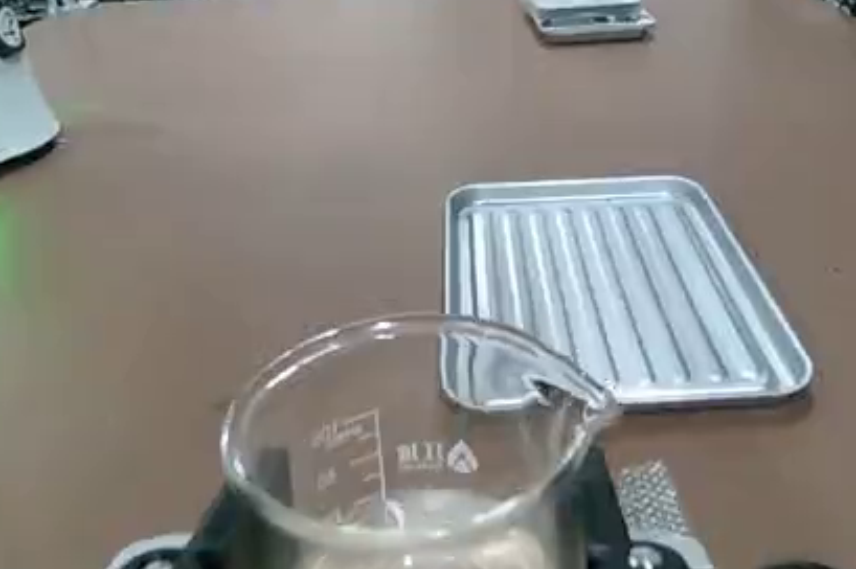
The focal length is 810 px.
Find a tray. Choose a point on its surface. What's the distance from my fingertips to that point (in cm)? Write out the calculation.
Where the fingertips would meet: pixel (429, 475), depth ≈ 15.6 cm
Tray: pixel (626, 272), depth ≈ 52.7 cm
Ahead = object depth - fingertip depth = 52.7 - 15.6 = 37.1 cm
Right of the fingertips ≈ 10.8 cm
Down from the fingertips ≈ -0.2 cm
Distance = √(ahead² + right² + down²) = √(37.1² + 10.8² + (-0.2)²) = 38.6 cm
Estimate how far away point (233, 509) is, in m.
0.121
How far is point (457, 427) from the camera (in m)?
0.178
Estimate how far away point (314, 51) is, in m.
1.032
